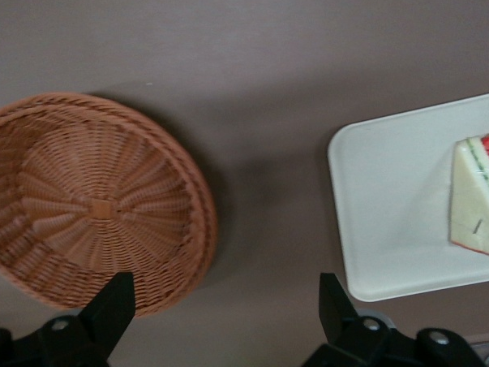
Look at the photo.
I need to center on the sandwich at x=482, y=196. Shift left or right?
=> right
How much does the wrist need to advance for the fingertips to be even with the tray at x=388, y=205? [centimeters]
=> about 24.2 centimeters
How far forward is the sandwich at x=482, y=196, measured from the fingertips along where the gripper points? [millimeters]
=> about 198 millimeters
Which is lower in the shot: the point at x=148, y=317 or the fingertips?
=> the point at x=148, y=317
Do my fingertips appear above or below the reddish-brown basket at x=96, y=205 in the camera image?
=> below
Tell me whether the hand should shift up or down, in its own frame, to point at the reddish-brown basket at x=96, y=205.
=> down
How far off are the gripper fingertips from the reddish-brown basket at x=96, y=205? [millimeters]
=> about 296 millimeters
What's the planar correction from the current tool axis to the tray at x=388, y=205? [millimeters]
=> right: 190 millimeters and down: 25 millimeters
